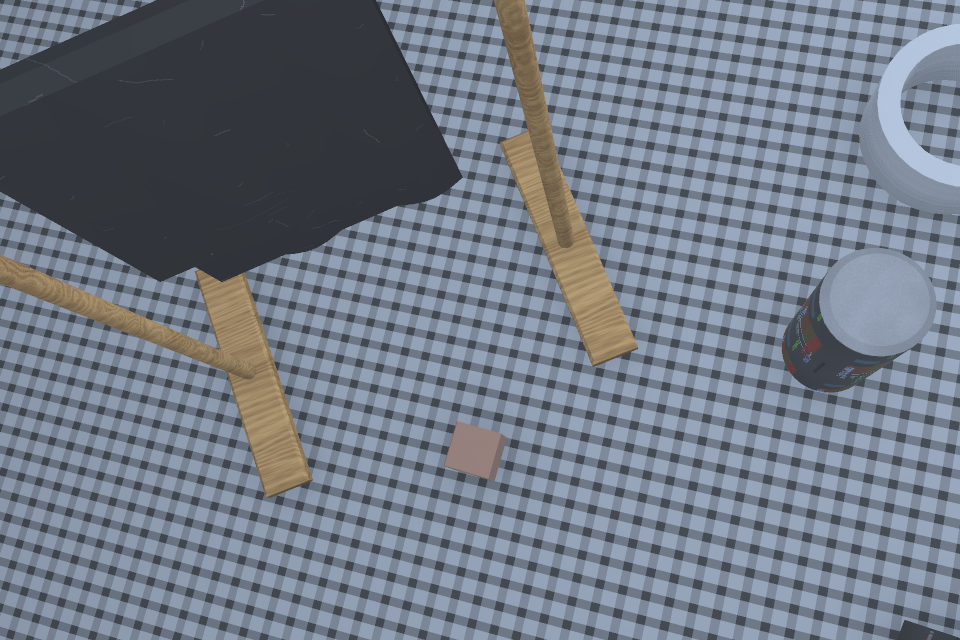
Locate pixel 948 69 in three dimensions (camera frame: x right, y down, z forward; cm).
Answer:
(28.8, -15.4, 60.1)

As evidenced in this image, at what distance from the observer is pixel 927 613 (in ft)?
1.813

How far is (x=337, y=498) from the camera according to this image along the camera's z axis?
618mm

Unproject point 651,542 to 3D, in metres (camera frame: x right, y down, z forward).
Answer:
(0.102, 0.133, 0.584)

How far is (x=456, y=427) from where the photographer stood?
588 millimetres

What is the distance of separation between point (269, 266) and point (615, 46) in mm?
275

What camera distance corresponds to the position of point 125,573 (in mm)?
629

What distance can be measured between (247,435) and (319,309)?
94 mm

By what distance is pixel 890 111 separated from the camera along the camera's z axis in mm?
567

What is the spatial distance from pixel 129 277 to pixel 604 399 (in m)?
0.335

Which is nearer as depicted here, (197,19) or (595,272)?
(197,19)

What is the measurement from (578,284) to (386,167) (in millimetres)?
238

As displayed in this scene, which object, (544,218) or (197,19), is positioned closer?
(197,19)

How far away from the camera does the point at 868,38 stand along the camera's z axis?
628 millimetres

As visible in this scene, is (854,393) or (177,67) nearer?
(177,67)

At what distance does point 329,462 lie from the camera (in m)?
0.624

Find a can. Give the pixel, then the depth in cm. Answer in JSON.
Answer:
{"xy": [859, 319], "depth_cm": 46.1}

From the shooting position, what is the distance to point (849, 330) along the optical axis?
0.461 metres
